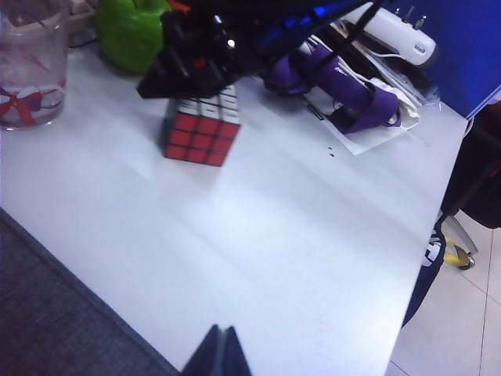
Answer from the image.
1. Tool tip moves 10 cm along its heading. Still short of the apple at pixel (127,23) afterwards?
Yes.
2. To aim at the apple at pixel (127,23), where should the TCP go, across and up or down?
Left 11.2 cm, then up 5.3 cm.
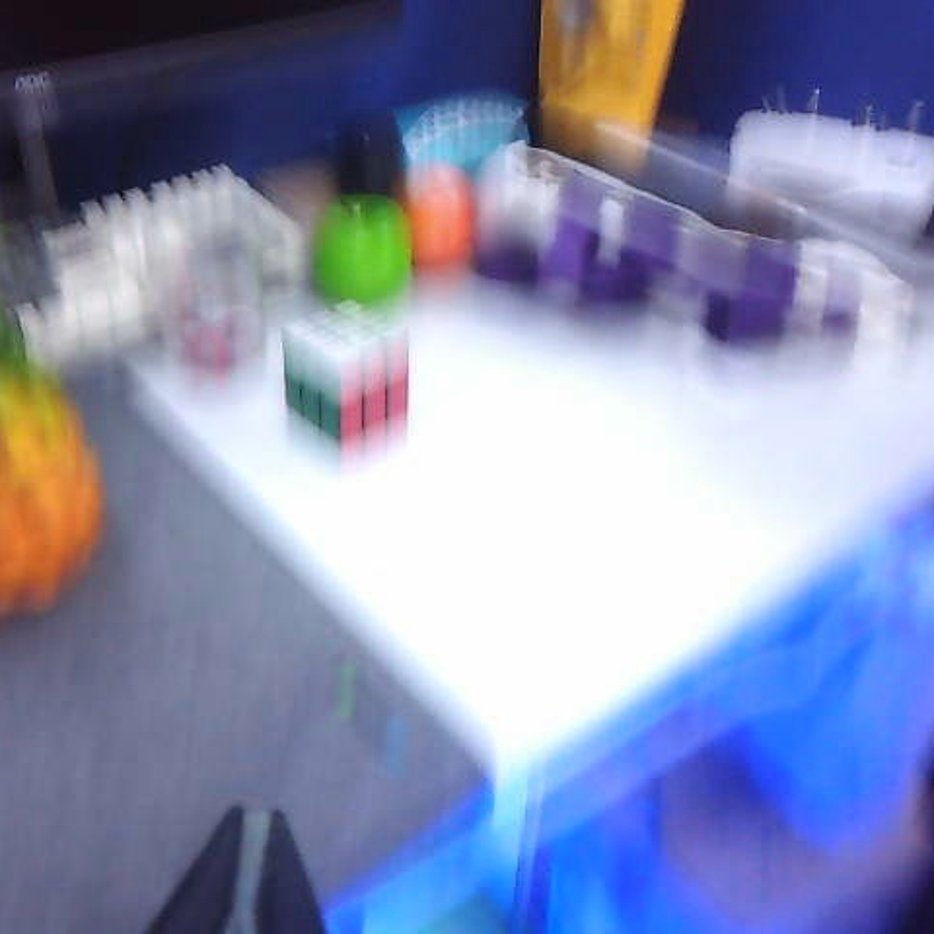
3. Tool tip moves 20 cm along its heading. Still short of the cube at pixel (345,359) afterwards?
Yes.
